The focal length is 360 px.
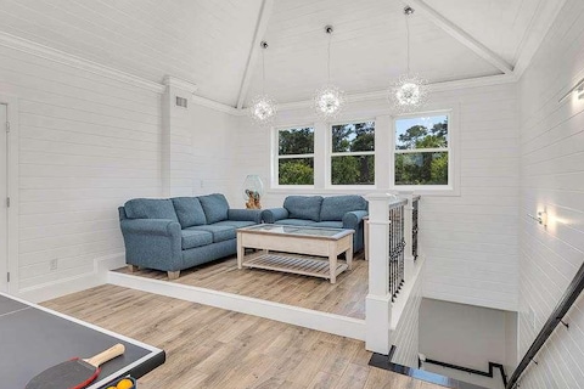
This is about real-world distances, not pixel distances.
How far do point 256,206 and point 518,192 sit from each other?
12.6 ft

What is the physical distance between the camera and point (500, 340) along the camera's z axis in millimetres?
6134

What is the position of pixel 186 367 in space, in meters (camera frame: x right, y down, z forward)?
(-0.74, 1.21, 2.41)

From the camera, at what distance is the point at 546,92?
366 centimetres

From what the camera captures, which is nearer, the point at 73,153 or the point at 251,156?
the point at 73,153

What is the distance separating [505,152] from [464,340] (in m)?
3.28

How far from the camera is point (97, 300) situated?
12.1 ft

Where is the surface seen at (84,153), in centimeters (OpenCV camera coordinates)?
(-255, -50, 416)

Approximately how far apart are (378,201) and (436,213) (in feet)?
10.4

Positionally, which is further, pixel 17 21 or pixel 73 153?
pixel 73 153

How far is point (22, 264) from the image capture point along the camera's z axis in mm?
3507

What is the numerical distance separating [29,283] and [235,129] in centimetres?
448

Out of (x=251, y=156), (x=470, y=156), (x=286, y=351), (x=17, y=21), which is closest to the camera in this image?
(x=286, y=351)

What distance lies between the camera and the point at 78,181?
410cm

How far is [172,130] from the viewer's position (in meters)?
5.30

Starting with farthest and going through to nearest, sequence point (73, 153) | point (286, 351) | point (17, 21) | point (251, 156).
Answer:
point (251, 156), point (73, 153), point (17, 21), point (286, 351)

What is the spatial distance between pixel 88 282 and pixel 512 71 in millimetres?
6218

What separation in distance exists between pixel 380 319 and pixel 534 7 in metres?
3.17

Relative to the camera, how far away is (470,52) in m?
5.20

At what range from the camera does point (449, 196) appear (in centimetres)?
554

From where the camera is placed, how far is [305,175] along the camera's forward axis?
6646 mm

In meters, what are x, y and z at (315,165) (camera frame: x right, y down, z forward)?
(0.40, -0.51, 6.51)
